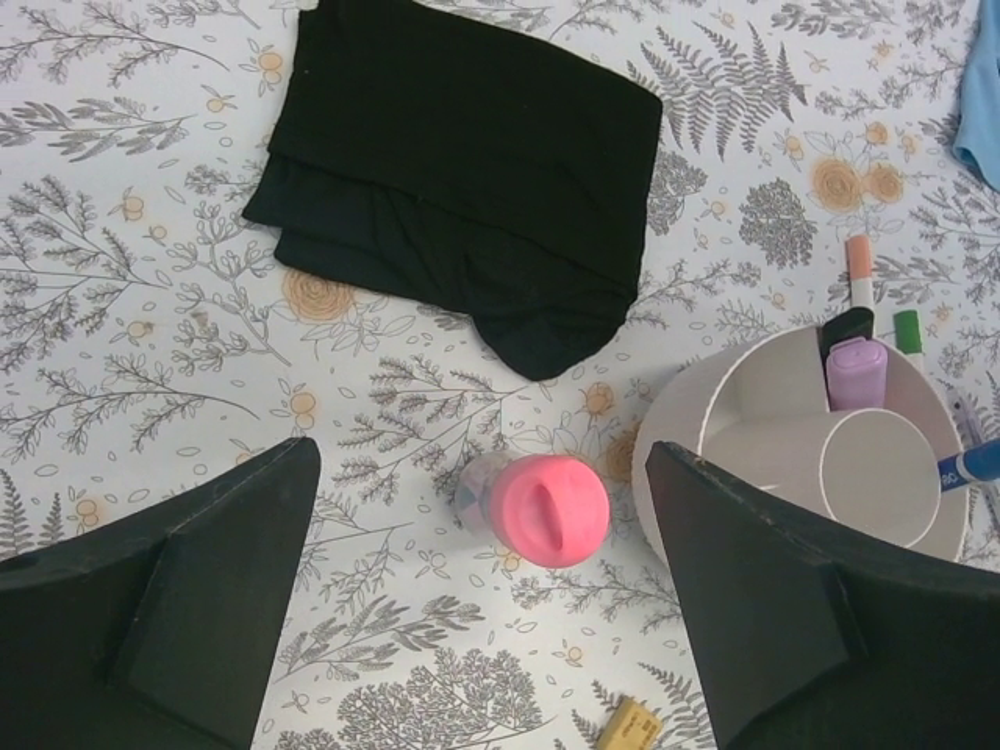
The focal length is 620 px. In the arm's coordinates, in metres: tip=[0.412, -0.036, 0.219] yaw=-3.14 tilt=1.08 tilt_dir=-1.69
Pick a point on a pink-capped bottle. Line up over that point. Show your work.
Pink-capped bottle: pixel (542, 503)
Spot straight below the gripper: (407, 478)
Gap right in the picture ≈ 0.037 m
Gap up in the picture ≈ -0.012 m
Picture right, in the arm's axes = (cos(yaw), sin(yaw)) = (cos(-3.14), sin(-3.14)) = (-1.000, -0.002)
Picture up, in the arm's axes = (-sin(yaw), cos(yaw)) = (0.002, -1.000)
Move = gap right · picture right + gap up · picture up = 0.037 · (-1.000, -0.002) + (-0.012) · (0.002, -1.000) = (-0.037, 0.012) m
New position = tip + move = (0.412, -0.036) + (-0.037, 0.012) = (0.375, -0.024) m
Distance to move = √((-0.037)² + 0.012²) = 0.039 m
Lined up before the move (within 0.02 m)? 0.039 ≥ 0.02, so no
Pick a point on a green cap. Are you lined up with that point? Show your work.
Green cap: pixel (908, 319)
Spot straight below the gripper: (407, 478)
Gap right in the picture ≈ 0.335 m
Gap up in the picture ≈ 0.110 m
Picture right, in the arm's axes = (cos(yaw), sin(yaw)) = (cos(-3.14), sin(-3.14)) = (-1.000, -0.002)
Picture up, in the arm's axes = (-sin(yaw), cos(yaw)) = (0.002, -1.000)
Move = gap right · picture right + gap up · picture up = 0.335 · (-1.000, -0.002) + 0.110 · (0.002, -1.000) = (-0.335, -0.111) m
New position = tip + move = (0.412, -0.036) + (-0.335, -0.111) = (0.077, -0.147) m
Distance to move = √((-0.335)² + (-0.111)²) = 0.353 m
Lined up (within 0.02 m)? 0.353 ≥ 0.02, so no
